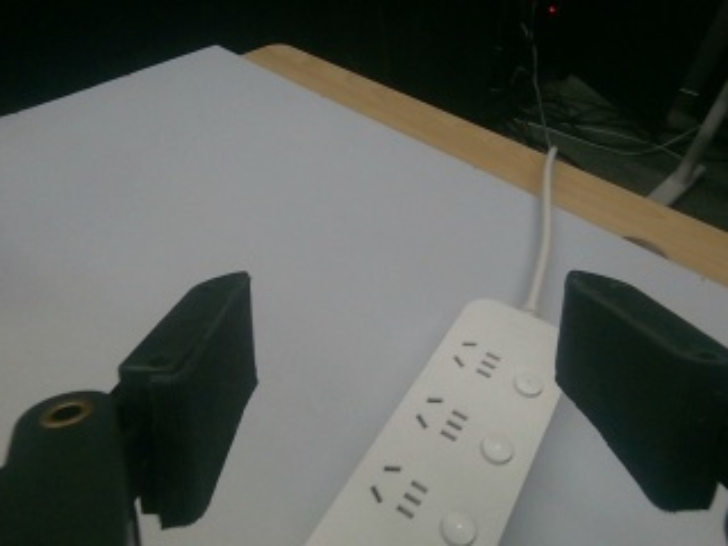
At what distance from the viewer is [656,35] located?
4.868 feet

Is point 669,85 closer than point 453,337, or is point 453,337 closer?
point 453,337

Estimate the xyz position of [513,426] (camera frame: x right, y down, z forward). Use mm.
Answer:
(72, 74, 241)

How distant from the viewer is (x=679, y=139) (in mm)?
1820

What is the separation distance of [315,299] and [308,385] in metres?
0.07

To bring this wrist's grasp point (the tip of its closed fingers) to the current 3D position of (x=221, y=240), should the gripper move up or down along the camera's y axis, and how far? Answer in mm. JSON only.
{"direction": "up", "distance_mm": 31}

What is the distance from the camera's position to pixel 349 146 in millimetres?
471

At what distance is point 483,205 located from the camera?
0.41 m

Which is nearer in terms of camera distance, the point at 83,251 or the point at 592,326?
the point at 592,326

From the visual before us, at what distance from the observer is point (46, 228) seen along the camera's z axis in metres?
0.38

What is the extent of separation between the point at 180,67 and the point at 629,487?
60.2 centimetres

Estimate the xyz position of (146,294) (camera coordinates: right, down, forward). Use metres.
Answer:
(-0.148, 0.015, 0.333)

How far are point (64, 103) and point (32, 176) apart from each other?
0.14 meters

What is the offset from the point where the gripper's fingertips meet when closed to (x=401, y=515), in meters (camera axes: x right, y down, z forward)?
(0.009, 0.097, 0.097)

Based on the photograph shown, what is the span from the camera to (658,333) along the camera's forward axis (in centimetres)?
7.6

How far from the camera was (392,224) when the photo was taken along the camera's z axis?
0.39 m

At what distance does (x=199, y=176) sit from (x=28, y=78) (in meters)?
0.34

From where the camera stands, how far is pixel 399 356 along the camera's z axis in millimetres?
305

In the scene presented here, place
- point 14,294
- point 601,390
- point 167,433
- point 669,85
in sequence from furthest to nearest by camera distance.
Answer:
point 669,85 > point 14,294 > point 601,390 > point 167,433

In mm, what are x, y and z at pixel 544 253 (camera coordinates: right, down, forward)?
(127, -14, 350)

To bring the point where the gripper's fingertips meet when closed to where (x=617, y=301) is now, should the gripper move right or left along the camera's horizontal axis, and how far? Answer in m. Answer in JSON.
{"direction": "right", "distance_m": 0.038}

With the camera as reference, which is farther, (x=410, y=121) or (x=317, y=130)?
(x=410, y=121)

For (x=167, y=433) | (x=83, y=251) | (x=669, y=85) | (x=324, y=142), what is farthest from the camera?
(x=669, y=85)

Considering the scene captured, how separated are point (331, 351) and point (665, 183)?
1.66 meters

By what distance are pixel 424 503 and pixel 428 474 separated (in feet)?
0.04

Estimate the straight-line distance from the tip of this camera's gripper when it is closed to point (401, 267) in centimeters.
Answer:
24.8

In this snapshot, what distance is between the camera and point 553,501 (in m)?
0.25
